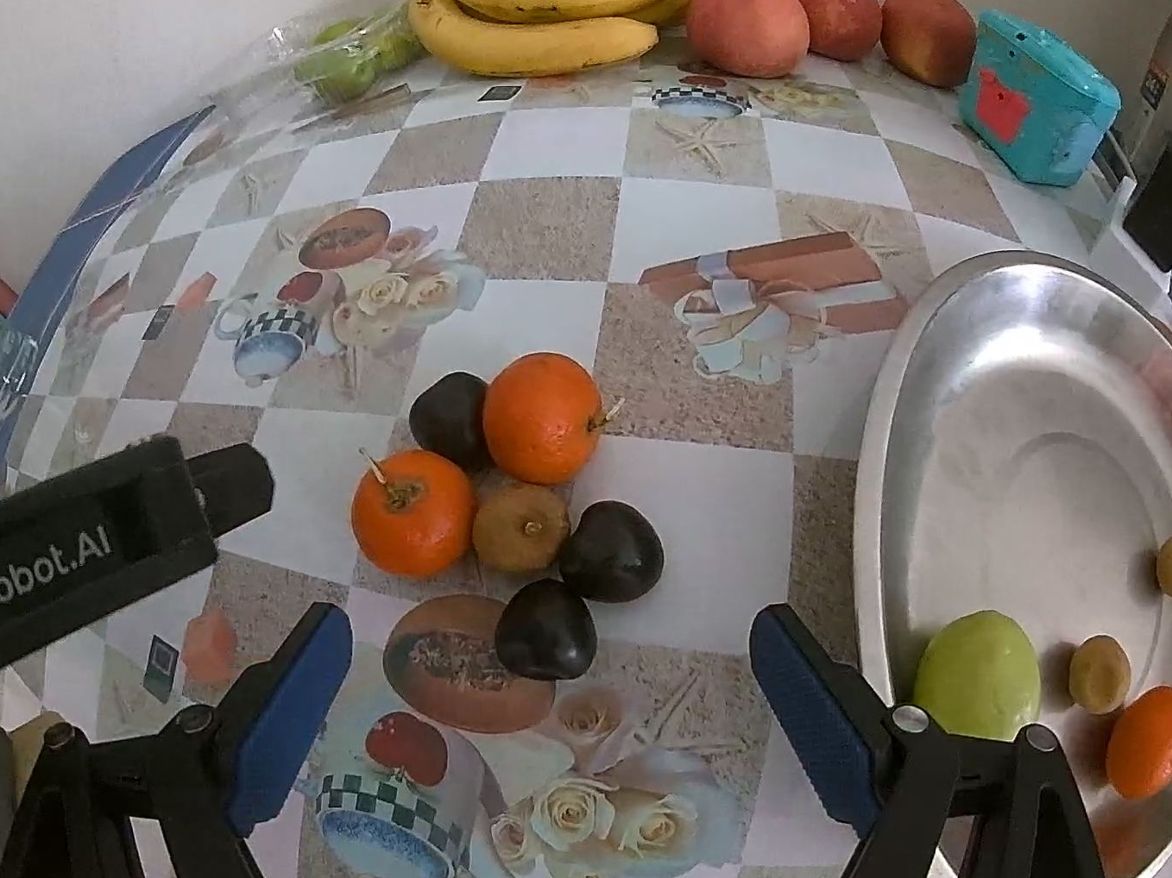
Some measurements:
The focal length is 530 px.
> Moving from the green fruit at (977, 686) to the fruits, does the horizontal pixel coordinate increase?
No
> Moving from the green fruit at (977, 686) to the fruits, does the horizontal pixel coordinate increase?
No
> Suppose a robot must pull the silver bowl at (938, 389), not push it, so it lines up with the image centre. Which side of the silver bowl at (938, 389) should the gripper hold, right or left?
Left
> Were the photo printed and hung upside down on a wall, which of the fruits or the green fruit at (977, 686) would be seen nearer the ceiling?
The green fruit
